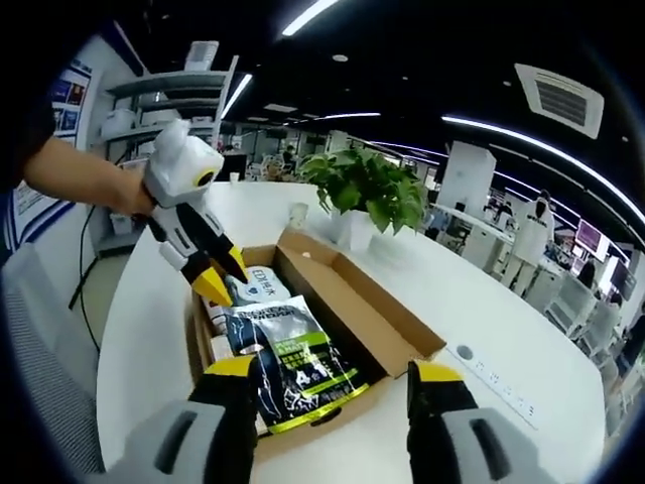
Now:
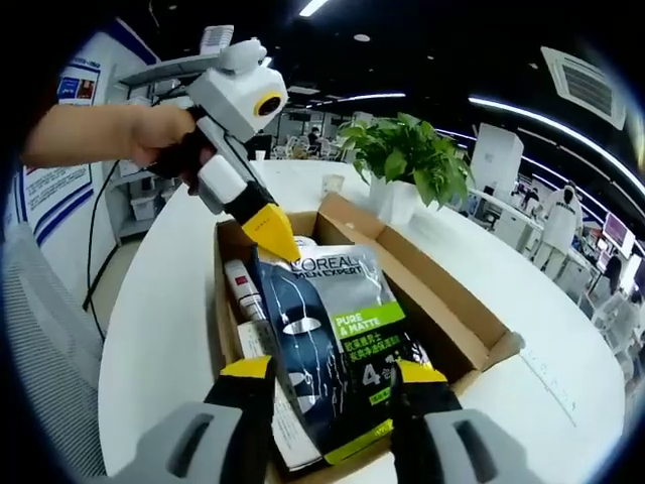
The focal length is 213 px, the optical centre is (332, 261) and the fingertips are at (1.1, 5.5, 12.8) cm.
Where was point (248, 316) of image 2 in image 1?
[219, 331]
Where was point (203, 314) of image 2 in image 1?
[183, 328]
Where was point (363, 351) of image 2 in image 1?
[296, 362]
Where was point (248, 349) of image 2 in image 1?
[219, 354]
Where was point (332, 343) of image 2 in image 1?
[272, 358]
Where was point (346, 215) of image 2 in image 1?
[302, 246]
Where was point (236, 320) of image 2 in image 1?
[210, 334]
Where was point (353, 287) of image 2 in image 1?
[288, 324]
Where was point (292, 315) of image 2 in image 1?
[245, 342]
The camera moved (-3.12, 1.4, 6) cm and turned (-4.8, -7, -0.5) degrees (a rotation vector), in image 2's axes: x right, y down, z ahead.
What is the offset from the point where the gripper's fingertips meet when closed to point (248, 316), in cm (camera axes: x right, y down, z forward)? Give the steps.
Match in image 1: (219, 331)
Lens distortion: too large to triangulate
Depth by eye ≈ 21.5 cm
Right of the camera ≈ -9.2 cm
Down from the camera ≈ 6.0 cm
From the fingertips = (right, down, depth) − fingertips = (-9.2, 6.0, 21.5) − (1.1, 5.5, 12.8) = (-10.3, 0.5, 8.7) cm
Between the fingers? no
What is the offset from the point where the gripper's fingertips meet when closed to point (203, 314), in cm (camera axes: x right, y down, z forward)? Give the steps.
Match in image 1: (183, 328)
Lens distortion: too large to triangulate
Depth by eye ≈ 22.8 cm
Right of the camera ≈ -16.4 cm
Down from the camera ≈ 6.7 cm
From the fingertips = (right, down, depth) − fingertips = (-16.4, 6.7, 22.8) − (1.1, 5.5, 12.8) = (-17.5, 1.2, 10.0) cm
Between the fingers? no
